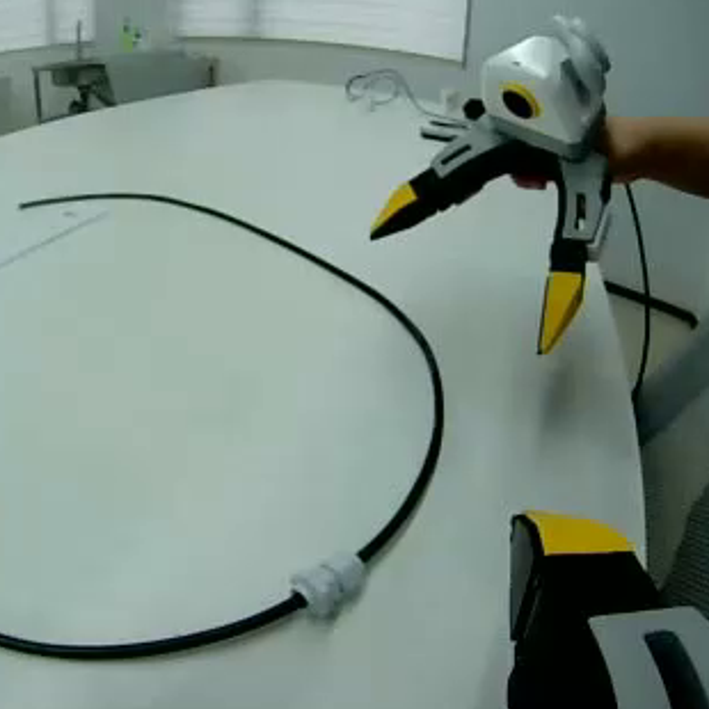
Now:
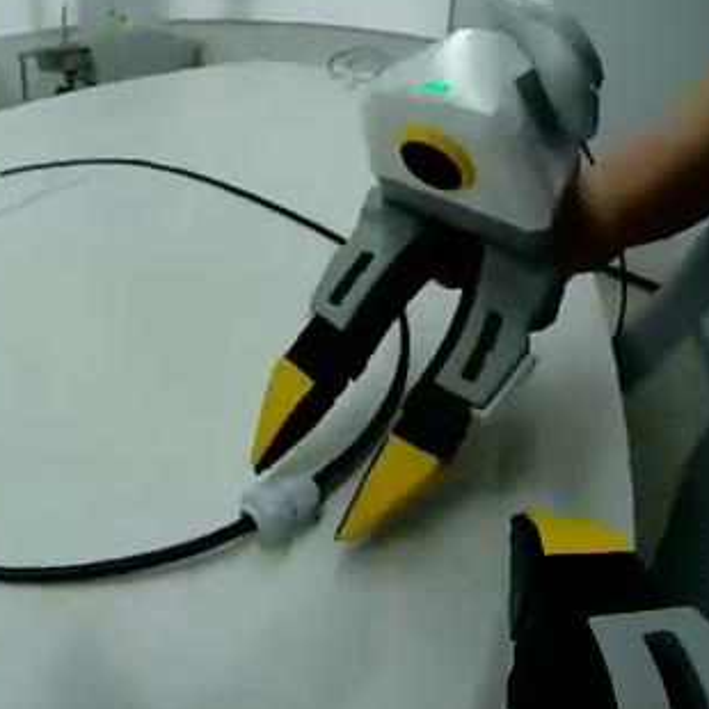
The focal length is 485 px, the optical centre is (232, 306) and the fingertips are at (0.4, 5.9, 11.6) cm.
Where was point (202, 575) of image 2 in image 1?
[245, 654]
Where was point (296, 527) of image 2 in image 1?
[343, 602]
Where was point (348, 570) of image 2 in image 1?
[387, 640]
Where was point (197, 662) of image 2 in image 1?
out of view
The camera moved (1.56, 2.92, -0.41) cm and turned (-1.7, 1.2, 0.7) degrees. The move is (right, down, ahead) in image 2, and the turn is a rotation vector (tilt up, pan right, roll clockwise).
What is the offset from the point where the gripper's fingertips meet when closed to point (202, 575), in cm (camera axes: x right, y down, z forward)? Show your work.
Same point in image 1: (245, 654)
Lens distortion: too large to triangulate
Estimated depth ≈ 16.8 cm
Right of the camera ≈ -1.2 cm
Down from the camera ≈ 10.5 cm
From the fingertips = (right, down, depth) - fingertips = (-1.2, 10.5, 16.8) - (0.4, 5.9, 11.6) = (-1.6, 4.6, 5.2) cm
Would the fingertips close on that exact spot? no
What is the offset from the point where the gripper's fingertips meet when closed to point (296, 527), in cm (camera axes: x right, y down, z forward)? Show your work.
Same point in image 1: (343, 602)
Lens distortion: too large to triangulate
Estimated depth ≈ 18.4 cm
Right of the camera ≈ 2.6 cm
Down from the camera ≈ 9.1 cm
From the fingertips = (right, down, depth) - fingertips = (2.6, 9.1, 18.4) - (0.4, 5.9, 11.6) = (2.2, 3.2, 6.8) cm
Would the fingertips close on that exact spot? no
